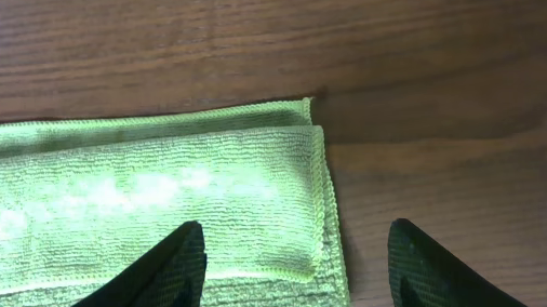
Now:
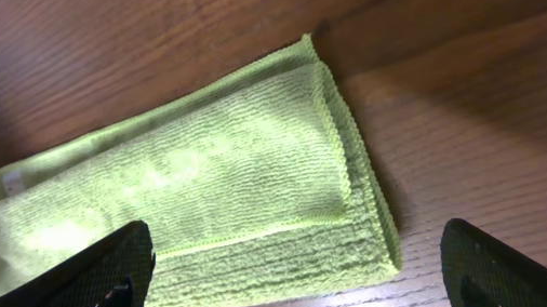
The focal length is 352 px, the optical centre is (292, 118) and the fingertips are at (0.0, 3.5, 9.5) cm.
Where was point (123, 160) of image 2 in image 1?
[80, 167]
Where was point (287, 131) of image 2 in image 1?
[272, 182]
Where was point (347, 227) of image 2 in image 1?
[311, 280]
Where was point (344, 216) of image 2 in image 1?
[309, 275]
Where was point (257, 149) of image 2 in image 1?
[234, 191]
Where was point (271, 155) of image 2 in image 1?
[247, 200]
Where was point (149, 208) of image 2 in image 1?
[88, 223]
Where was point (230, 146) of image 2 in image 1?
[208, 181]
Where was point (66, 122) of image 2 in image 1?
[7, 101]
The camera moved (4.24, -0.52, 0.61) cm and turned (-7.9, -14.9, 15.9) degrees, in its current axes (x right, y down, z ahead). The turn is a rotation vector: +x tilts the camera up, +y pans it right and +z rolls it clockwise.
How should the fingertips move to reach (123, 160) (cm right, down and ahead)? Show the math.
Same point in image 1: (80, 167)
Lens distortion: small
With the camera's turn undone = (80, 167) rotated by (7.9, 14.9, -15.9) degrees = (204, 154)
Parallax in x = 204 - 123 = 81 px
Pixels from centre = 204 - 292 = -88 px
Depth = (focal length * move right - pixels from centre * move ahead) / parallax = (352 * 4.24 - (-88) * 0.61) / 81 = (1492.48 - (-53.68)) / 81 = 1546.16 / 81 = 19.1 cm
Right of the camera = (x - centre x) * depth / focal length = (123 - 292) * 19.1 / 352 = -9.2 cm
Down from the camera = (y - centre y) * depth / focal length = (160 - 118) * 19.1 / 352 = 2.3 cm
Offset = (right, down, depth) - fingertips = (-9.2, 2.3, 19.1) - (0.0, 3.5, 9.5) = (-9.2, -1.2, 9.6) cm
Would the fingertips close on that exact spot? no
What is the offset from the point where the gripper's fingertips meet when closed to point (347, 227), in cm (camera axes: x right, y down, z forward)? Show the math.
Same point in image 1: (311, 280)
Lens distortion: small
With the camera's turn undone = (311, 280) rotated by (7.9, 14.9, -15.9) degrees = (440, 209)
Parallax in x = 440 - 347 = 93 px
Pixels from centre = 440 - 292 = 148 px
Depth = (focal length * move right - pixels from centre * move ahead) / parallax = (352 * 4.24 - 148 * 0.61) / 93 = (1492.48 - 90.28) / 93 = 1402.2 / 93 = 15.1 cm
Right of the camera = (x - centre x) * depth / focal length = (347 - 292) * 15.1 / 352 = 2.4 cm
Down from the camera = (y - centre y) * depth / focal length = (227 - 118) * 15.1 / 352 = 4.7 cm
Offset = (right, down, depth) - fingertips = (2.4, 4.7, 15.1) - (0.0, 3.5, 9.5) = (2.4, 1.2, 5.6) cm
Would the fingertips close on that exact spot? no
